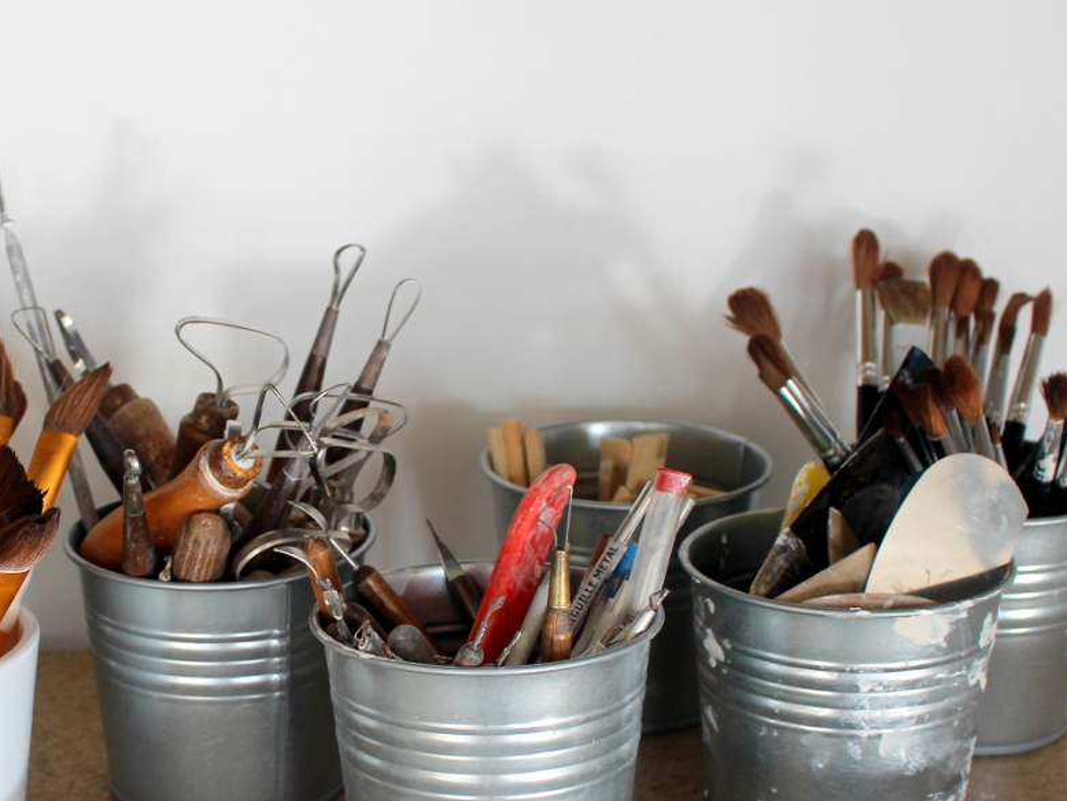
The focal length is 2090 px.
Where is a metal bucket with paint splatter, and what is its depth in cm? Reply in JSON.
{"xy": [833, 709], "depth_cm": 84.4}
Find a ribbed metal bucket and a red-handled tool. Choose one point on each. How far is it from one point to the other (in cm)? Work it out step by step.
Ribbed metal bucket: at (487, 783), depth ≈ 78.9 cm
Red-handled tool: at (523, 560), depth ≈ 82.3 cm
Difference in the image plane ≈ 8.5 cm
Depth difference = 82.3 - 78.9 = 3.4 cm
Total distance = √(difference in the image plane² + depth difference²) = √(8.5² + 3.4²) = 9.2 cm
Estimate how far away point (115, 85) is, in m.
1.035
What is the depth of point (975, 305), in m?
0.974
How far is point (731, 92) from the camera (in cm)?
103.6
